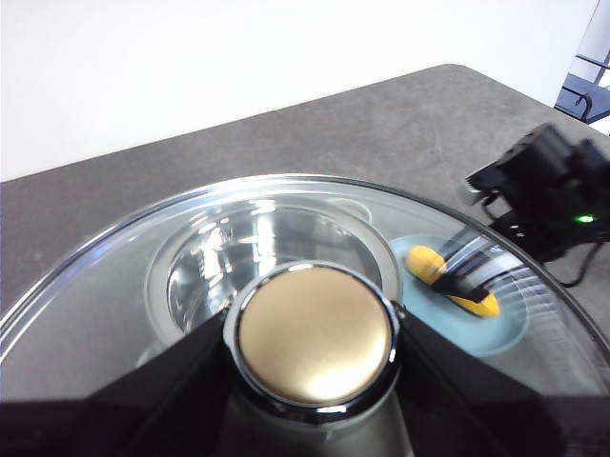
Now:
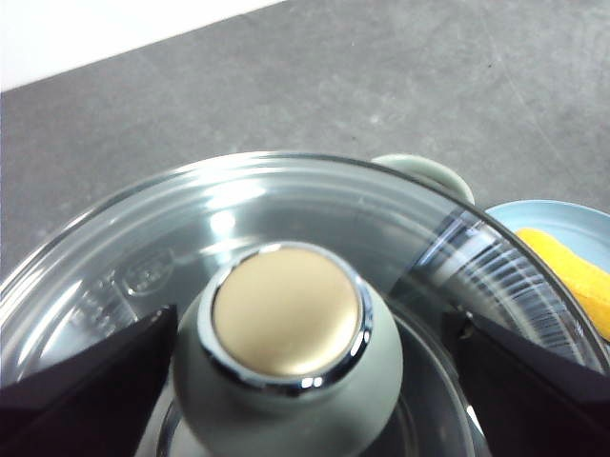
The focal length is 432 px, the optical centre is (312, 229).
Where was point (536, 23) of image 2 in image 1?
[471, 126]
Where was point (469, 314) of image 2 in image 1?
on the gripper
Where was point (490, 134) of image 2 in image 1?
[422, 193]
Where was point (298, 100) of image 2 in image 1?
[304, 166]
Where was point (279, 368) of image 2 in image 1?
moved
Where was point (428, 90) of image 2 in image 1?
[388, 165]
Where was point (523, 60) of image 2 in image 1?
[455, 150]
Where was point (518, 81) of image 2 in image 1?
[448, 163]
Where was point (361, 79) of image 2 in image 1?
[346, 156]
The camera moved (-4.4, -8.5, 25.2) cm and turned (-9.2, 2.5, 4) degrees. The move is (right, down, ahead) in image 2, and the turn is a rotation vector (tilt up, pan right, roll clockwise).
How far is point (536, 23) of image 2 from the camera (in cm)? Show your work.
Match in image 1: (471, 126)
Lens distortion: small
With the camera's turn undone = (471, 126) rotated by (9.2, -2.5, -4) degrees = (448, 40)
Disparity in x = 448 - 536 = -88 px
Pixels from centre = 448 - 312 = 136 px
Depth = (focal length · move right - pixels from centre · move ahead) / disparity = (432 · (-4.4) - 136 · 25.2) / (-88) = (-1900.8 - 3427.2) / (-88) = -5328 / (-88) = 60.5 cm
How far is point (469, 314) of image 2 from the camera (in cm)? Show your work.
Match in image 1: it moves with the camera, so can't triangulate
Estimated depth ≈ 11.7 cm
